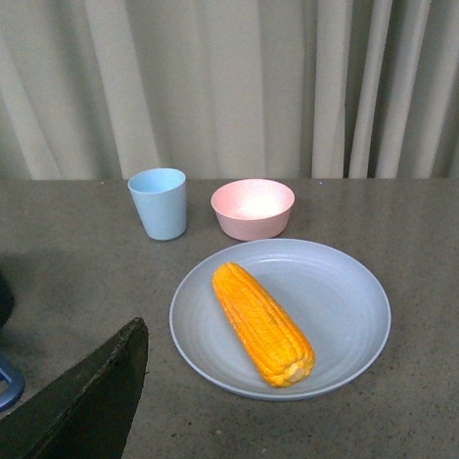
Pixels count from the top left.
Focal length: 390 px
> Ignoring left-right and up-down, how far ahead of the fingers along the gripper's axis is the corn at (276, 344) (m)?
0.170 m.
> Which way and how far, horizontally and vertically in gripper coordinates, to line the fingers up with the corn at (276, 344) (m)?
Left: 0.008 m and down: 0.178 m.
